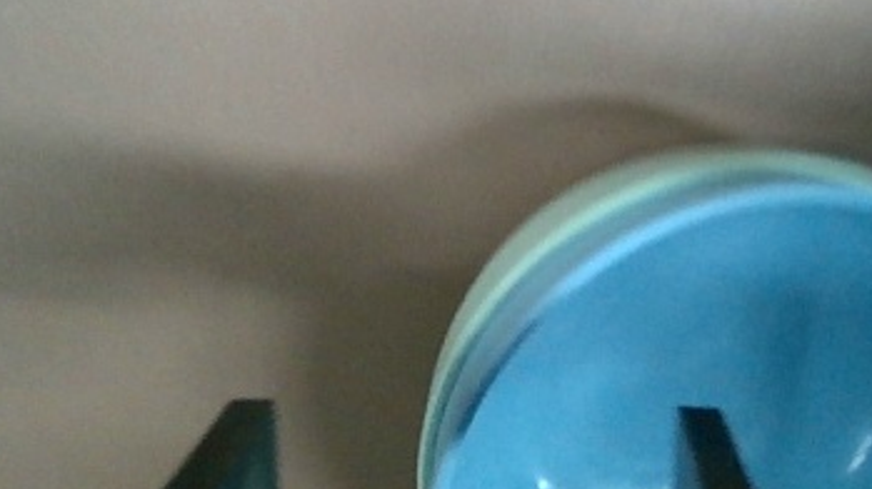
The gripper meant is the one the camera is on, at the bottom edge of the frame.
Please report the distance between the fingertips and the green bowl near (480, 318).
0.029 m.
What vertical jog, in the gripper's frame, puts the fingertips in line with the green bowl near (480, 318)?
Up 0.023 m.
